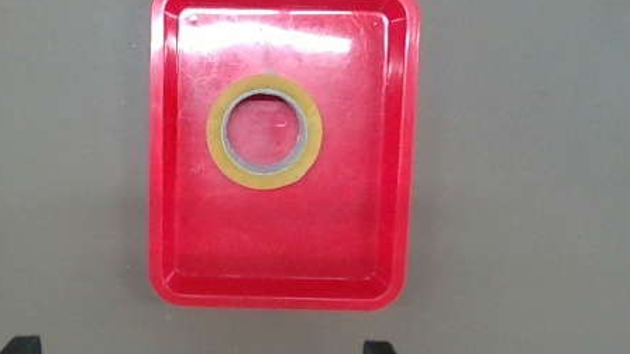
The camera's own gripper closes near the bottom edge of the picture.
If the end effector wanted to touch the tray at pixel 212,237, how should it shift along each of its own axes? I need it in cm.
1.9 to the left, 7.9 down and 41.9 forward
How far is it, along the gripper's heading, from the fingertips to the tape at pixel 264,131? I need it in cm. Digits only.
42.1
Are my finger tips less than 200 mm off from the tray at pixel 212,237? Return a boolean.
false
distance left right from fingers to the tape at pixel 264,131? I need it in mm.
37 to the right
